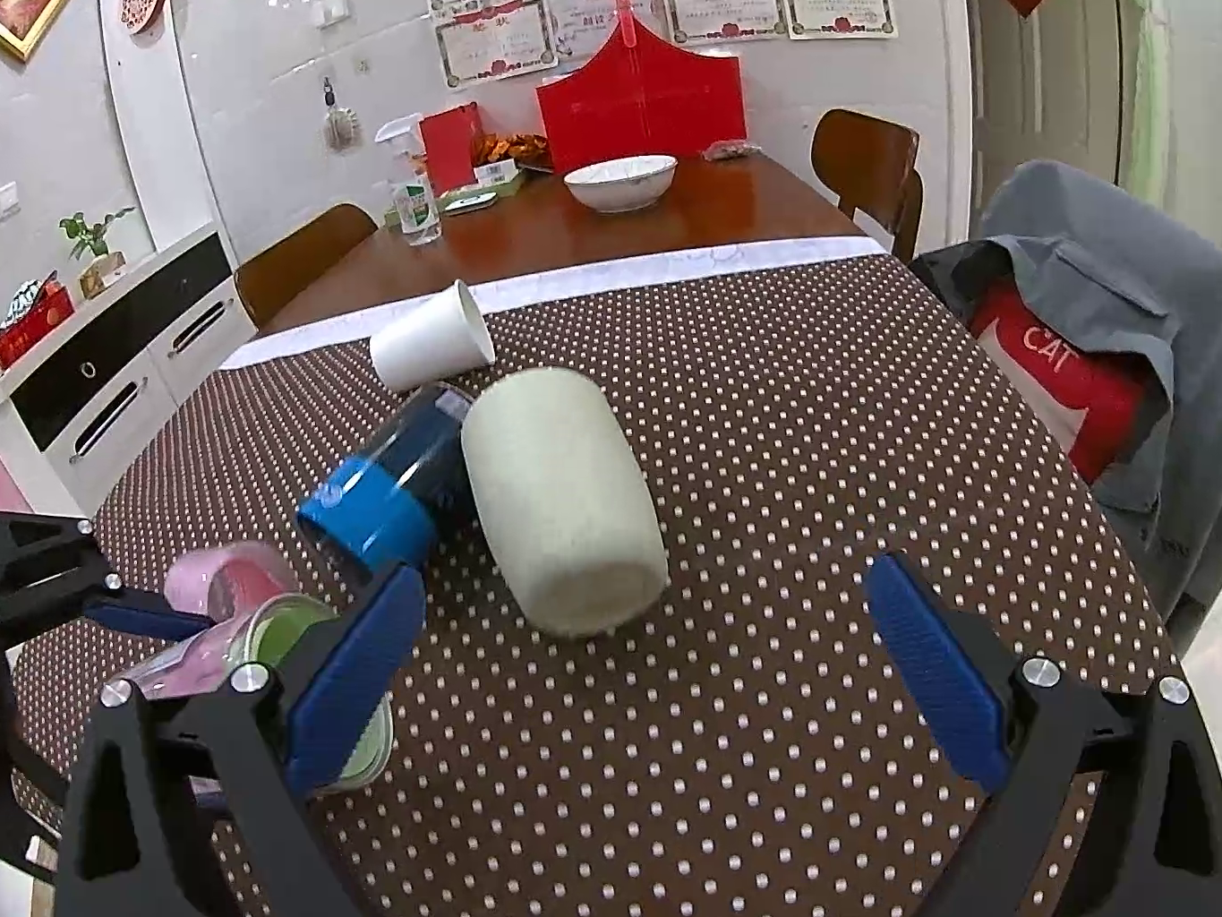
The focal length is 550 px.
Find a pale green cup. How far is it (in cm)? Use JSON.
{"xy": [567, 505], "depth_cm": 20.6}
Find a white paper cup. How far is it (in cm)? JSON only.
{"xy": [429, 345], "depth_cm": 39.9}
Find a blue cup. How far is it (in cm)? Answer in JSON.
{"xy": [391, 488], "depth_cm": 24.2}
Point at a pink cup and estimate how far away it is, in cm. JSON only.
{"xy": [226, 578], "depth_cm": 20.2}
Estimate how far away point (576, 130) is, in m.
1.043
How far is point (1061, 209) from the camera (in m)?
0.493
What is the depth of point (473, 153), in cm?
112.7
